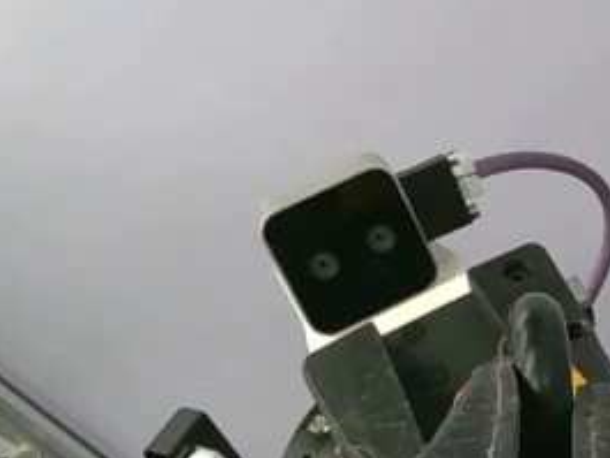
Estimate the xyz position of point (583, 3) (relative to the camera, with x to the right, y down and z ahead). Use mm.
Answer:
(190, -156, 669)

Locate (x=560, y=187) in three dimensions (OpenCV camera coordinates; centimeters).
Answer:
(18.7, -3.2, 71.5)

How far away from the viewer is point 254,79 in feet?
2.373

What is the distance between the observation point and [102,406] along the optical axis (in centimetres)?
83.4

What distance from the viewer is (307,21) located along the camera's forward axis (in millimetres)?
704

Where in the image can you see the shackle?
(535,337)

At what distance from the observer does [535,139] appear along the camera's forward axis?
70.6 centimetres

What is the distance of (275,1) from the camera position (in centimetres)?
70.3

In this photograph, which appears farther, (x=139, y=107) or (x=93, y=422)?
(x=93, y=422)

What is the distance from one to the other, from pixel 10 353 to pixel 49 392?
4.1 cm

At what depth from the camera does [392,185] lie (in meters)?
0.298

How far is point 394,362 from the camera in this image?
0.894ft

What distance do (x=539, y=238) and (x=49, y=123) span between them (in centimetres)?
35.1

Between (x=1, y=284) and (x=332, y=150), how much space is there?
10.47 inches

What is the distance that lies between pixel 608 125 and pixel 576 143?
27 mm

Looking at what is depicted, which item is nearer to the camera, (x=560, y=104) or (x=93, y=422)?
(x=560, y=104)

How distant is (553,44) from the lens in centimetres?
68.1

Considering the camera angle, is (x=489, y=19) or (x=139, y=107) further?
(x=139, y=107)
